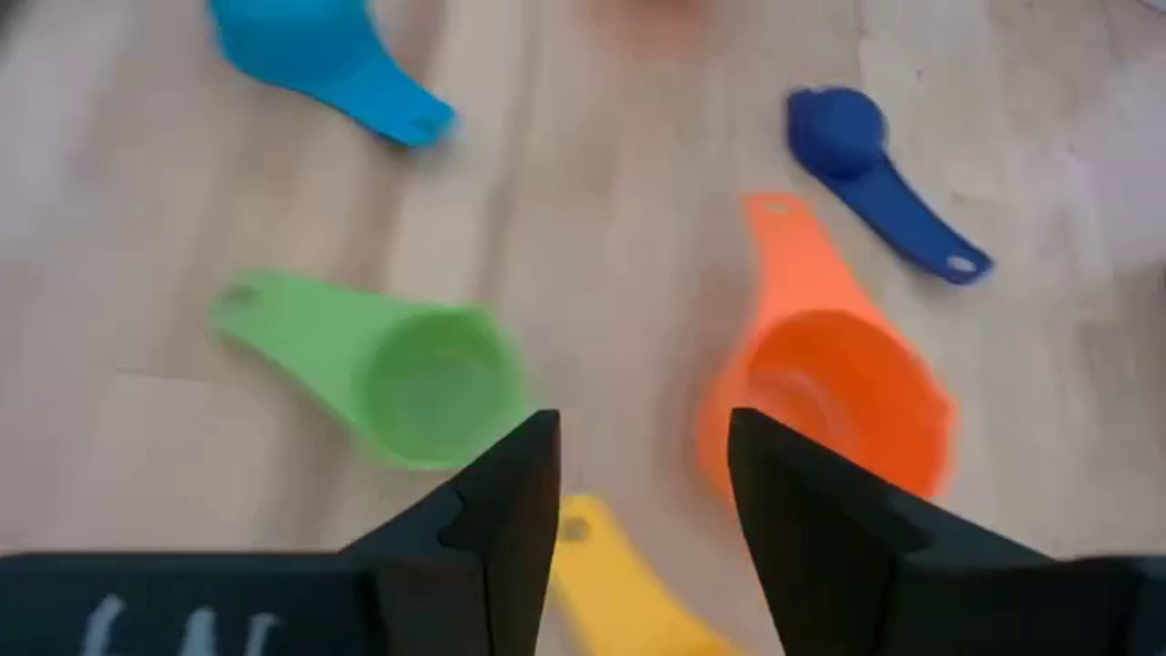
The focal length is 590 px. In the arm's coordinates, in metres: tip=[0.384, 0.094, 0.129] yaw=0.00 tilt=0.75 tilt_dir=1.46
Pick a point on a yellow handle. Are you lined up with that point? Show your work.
Yellow handle: at (629, 620)
Spot straight below the gripper: (581, 499)
Error right in the picture: about 0.020 m
Error up in the picture: about -0.042 m
Picture right, in the arm's axes = (cos(yaw), sin(yaw)) = (cos(0.00), sin(0.00)) = (1.000, 0.000)
Picture up, in the arm's axes = (-sin(yaw), cos(yaw)) = (0.000, 1.000)
Move = error right * picture right + error up * picture up = 0.020 * (1.000, 0.000) + (-0.042) * (0.000, 1.000) = (0.020, -0.042) m
Goal = tip + move = (0.384, 0.094) + (0.020, -0.042) = (0.404, 0.052) m
Length of the move = sqrt(0.020^2 + (-0.042)^2) = 0.047 m
Lined up (within 0.02 m)? 0.047 >= 0.02, so no
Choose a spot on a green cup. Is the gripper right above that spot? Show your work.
Green cup: at (410, 367)
Spot straight below the gripper: (581, 499)
Error right in the picture: about -0.066 m
Error up in the picture: about 0.047 m
Picture right, in the arm's axes = (cos(yaw), sin(yaw)) = (cos(0.00), sin(0.00)) = (1.000, 0.000)
Picture up, in the arm's axes = (-sin(yaw), cos(yaw)) = (0.000, 1.000)
Move = error right * picture right + error up * picture up = -0.066 * (1.000, 0.000) + 0.047 * (0.000, 1.000) = (-0.066, 0.047) m
Goal = tip + move = (0.384, 0.094) + (-0.066, 0.047) = (0.318, 0.141) m
Length of the move = sqrt((-0.066)^2 + 0.047^2) = 0.081 m
Lined up (within 0.02 m)? 0.081 >= 0.02, so no
